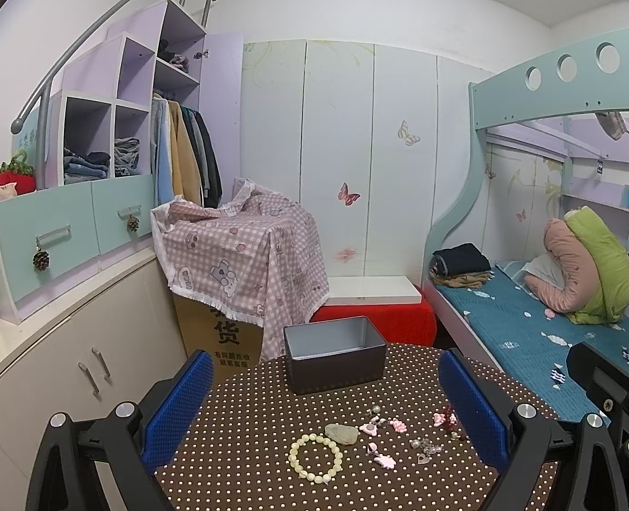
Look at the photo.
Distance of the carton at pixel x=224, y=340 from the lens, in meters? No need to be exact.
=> Depth: 1.04 meters.
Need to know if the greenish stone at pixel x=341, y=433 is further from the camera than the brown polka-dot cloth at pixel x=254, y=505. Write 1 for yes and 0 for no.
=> 1
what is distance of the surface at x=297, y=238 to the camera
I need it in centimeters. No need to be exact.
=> 123 centimeters from the camera.
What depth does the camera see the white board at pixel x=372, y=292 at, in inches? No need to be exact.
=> Roughly 59 inches from the viewpoint.
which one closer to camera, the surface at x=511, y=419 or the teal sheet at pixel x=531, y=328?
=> I'd say the surface at x=511, y=419.
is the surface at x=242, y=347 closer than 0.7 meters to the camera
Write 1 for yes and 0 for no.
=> 0
